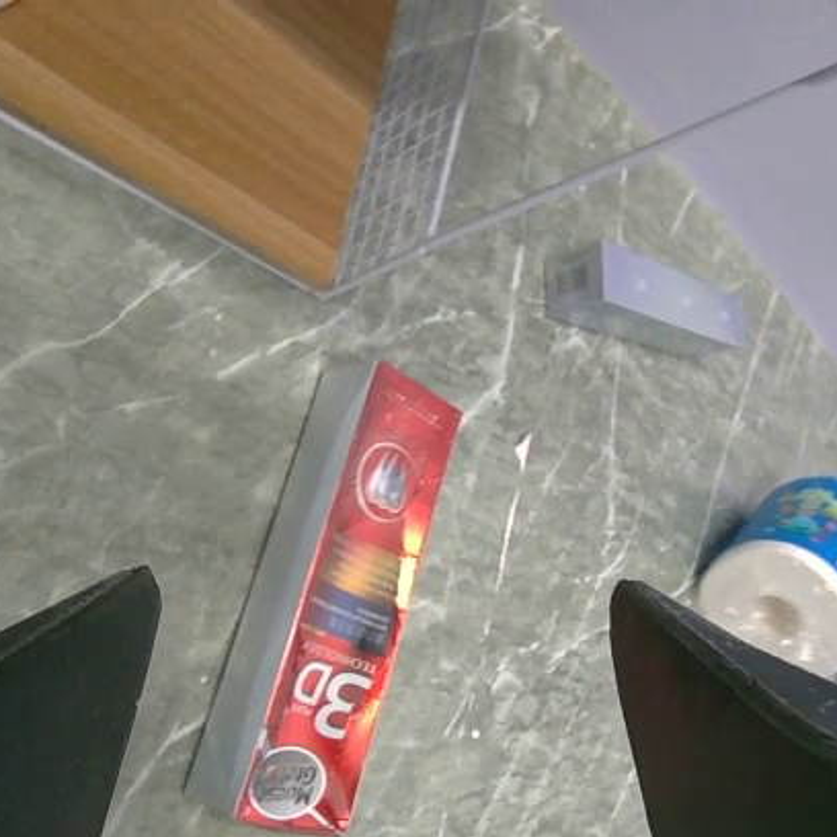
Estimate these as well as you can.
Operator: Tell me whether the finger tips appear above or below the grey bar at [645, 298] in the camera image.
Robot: The finger tips appear below the grey bar at [645, 298] in the camera image.
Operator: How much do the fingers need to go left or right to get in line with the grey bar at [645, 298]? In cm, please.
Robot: 14.5 centimeters right, approximately.
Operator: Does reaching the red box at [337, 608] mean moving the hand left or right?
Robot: Pretty sure it's left.
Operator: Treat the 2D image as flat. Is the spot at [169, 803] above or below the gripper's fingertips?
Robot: In the 2D image, the spot at [169, 803] is below the gripper's fingertips.
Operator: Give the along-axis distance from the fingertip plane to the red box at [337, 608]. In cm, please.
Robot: 9.3 centimeters ahead.
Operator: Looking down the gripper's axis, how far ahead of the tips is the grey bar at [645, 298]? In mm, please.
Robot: Close to 328 millimeters.
